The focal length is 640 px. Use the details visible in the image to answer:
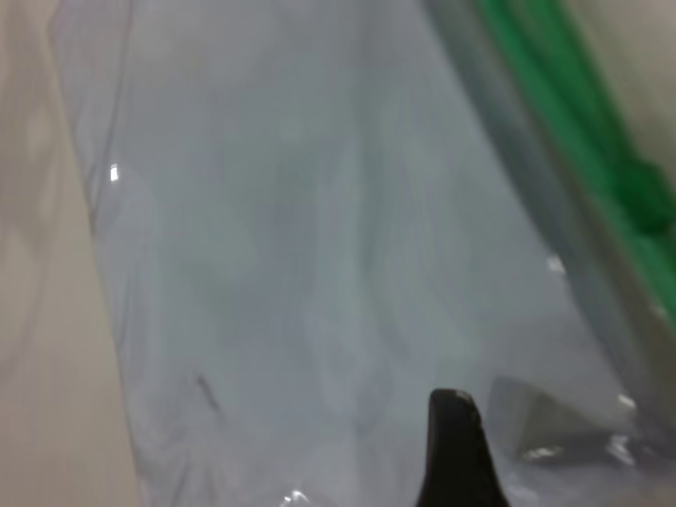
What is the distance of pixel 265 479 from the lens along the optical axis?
0.226 m

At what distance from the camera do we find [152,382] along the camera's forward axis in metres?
0.286

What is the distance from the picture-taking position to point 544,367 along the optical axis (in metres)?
0.152

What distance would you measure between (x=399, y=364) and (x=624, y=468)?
0.207 ft

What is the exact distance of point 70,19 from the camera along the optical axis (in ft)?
1.163

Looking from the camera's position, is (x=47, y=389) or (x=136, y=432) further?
(x=47, y=389)

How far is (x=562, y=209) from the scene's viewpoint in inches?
6.00

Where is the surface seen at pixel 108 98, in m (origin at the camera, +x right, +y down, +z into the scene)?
(-0.111, -0.079, 0.320)

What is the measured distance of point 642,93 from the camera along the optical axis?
0.456ft

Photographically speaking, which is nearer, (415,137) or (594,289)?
(594,289)

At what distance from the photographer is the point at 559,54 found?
0.504 feet

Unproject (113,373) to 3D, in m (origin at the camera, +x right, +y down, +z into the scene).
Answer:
(-0.106, 0.056, 0.314)

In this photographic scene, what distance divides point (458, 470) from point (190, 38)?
0.224 meters

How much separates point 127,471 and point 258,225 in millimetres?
148

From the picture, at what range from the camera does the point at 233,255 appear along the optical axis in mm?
243

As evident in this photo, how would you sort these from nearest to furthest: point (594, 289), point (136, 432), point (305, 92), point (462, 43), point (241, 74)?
point (594, 289)
point (462, 43)
point (305, 92)
point (241, 74)
point (136, 432)

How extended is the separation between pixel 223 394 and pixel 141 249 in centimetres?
8.7

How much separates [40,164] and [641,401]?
35.2 centimetres

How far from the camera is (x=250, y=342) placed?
23.4cm

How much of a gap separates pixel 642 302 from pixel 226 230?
6.01 inches

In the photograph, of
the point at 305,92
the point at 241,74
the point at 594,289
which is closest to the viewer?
the point at 594,289

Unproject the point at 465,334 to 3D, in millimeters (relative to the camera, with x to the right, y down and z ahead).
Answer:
(35, 20, 167)

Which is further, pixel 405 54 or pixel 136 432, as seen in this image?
pixel 136 432
